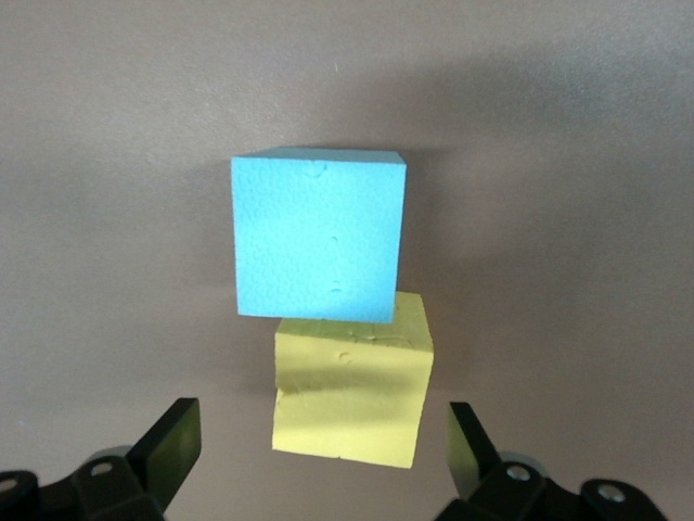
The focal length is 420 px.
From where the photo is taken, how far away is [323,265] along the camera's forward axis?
15.2 centimetres

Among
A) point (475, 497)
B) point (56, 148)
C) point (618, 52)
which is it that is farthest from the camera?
point (56, 148)

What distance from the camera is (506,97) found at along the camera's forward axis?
0.609 feet

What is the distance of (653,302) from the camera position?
21.3 cm

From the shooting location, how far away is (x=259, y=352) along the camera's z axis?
23.6 cm

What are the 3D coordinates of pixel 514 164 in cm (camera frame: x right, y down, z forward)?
(7.6, -4.7, 19.5)

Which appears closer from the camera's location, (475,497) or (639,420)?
(475,497)

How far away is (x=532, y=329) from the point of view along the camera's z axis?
222 millimetres

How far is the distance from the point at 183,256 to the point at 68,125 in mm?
82

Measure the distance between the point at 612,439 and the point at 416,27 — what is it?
9.67 inches

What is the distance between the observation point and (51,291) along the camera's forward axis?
0.230m

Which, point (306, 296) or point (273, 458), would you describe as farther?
point (273, 458)

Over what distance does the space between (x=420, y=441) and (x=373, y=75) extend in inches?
7.97

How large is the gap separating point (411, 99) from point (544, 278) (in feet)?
0.363

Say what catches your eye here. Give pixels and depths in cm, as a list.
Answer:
- yellow block (349, 396): 17.3 cm
- light blue block (317, 234): 14.9 cm

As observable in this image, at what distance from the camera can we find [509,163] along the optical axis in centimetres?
19.5

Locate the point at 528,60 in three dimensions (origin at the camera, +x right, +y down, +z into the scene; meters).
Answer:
(0.077, -0.089, 0.181)

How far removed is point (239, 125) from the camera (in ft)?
0.643
